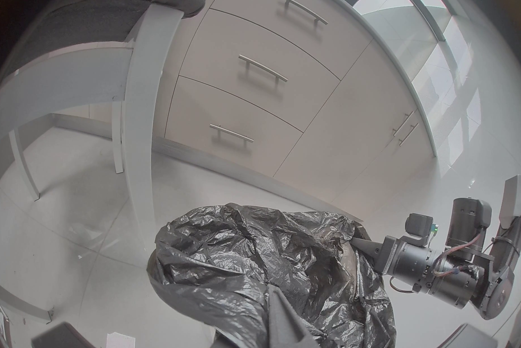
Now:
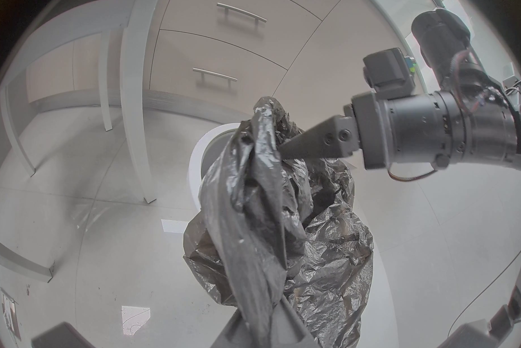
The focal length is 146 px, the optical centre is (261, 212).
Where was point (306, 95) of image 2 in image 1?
[319, 158]
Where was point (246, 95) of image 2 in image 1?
[260, 155]
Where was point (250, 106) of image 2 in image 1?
[264, 167]
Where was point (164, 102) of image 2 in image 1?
[178, 150]
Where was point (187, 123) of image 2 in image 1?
[199, 176]
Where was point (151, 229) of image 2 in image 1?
[155, 298]
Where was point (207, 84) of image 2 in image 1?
[222, 141]
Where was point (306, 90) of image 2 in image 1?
[319, 153]
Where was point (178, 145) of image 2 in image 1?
[188, 202]
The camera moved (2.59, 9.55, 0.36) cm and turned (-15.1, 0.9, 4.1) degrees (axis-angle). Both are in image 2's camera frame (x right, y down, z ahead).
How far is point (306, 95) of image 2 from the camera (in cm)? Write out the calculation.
In image 1: (319, 158)
Lens distortion: too large to triangulate
Depth by eye ≈ 47.4 cm
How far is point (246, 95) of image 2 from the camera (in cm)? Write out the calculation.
In image 1: (260, 155)
Lens distortion: too large to triangulate
Depth by eye ≈ 45.9 cm
